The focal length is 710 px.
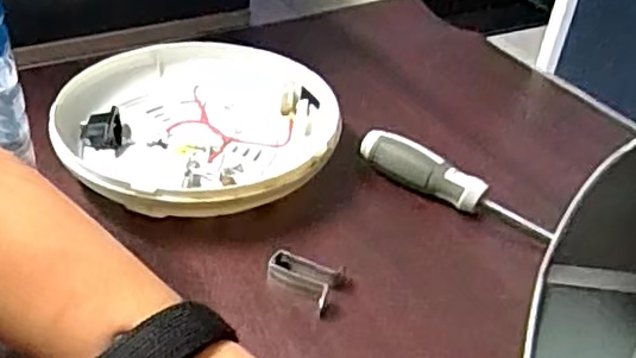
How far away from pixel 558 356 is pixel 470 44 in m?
0.46

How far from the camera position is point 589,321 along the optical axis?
0.33 meters

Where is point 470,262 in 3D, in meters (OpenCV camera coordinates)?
(0.090, 0.051, 0.462)

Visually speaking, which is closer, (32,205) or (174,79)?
(32,205)

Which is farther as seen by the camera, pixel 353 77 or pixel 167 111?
pixel 353 77

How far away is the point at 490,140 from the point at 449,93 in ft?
0.25

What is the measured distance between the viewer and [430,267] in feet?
1.51

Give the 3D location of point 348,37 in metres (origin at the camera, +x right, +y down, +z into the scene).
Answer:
(0.028, -0.143, 0.743)

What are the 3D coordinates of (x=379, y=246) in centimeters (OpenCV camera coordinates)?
(3.7, 4.4, 47.1)

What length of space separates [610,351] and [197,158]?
0.29 metres

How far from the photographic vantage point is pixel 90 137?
1.680 ft

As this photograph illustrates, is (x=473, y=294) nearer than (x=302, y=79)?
Yes

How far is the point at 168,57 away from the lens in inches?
23.75

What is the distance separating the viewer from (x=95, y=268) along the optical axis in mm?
284

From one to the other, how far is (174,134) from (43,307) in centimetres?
27.6

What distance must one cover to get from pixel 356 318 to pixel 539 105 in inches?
12.13

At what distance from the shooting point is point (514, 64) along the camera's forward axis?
27.45 inches

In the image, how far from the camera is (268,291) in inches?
16.36

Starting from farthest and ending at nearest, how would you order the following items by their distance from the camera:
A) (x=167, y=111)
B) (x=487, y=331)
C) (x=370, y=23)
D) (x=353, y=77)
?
(x=370, y=23), (x=353, y=77), (x=167, y=111), (x=487, y=331)

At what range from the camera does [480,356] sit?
1.273 ft

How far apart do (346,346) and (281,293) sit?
0.05 metres

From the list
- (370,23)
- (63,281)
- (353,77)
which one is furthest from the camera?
(370,23)

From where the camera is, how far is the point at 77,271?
0.28 m
